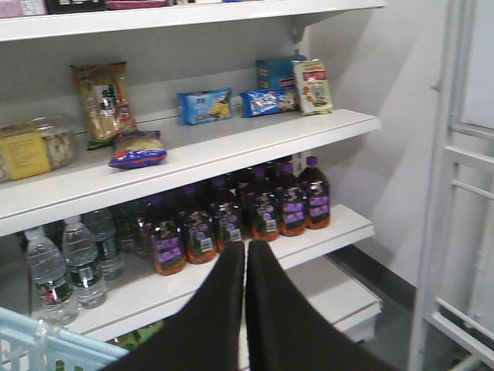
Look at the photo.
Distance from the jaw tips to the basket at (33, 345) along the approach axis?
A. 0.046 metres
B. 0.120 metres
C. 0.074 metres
B. 0.120 metres
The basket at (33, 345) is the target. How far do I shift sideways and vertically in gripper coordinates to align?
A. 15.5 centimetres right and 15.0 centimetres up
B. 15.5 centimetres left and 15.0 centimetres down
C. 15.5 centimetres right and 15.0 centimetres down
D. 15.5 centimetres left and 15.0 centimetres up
B. 15.5 centimetres left and 15.0 centimetres down
